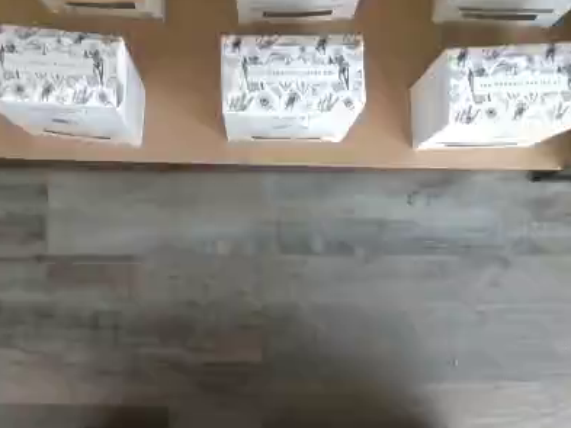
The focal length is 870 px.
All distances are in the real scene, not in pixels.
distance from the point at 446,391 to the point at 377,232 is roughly 8.0 in
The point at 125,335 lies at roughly 40.1 in from the camera.
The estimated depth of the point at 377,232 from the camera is 40.8 in.
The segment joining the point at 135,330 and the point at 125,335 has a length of 0.5 in.
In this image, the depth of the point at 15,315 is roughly 39.9 in.
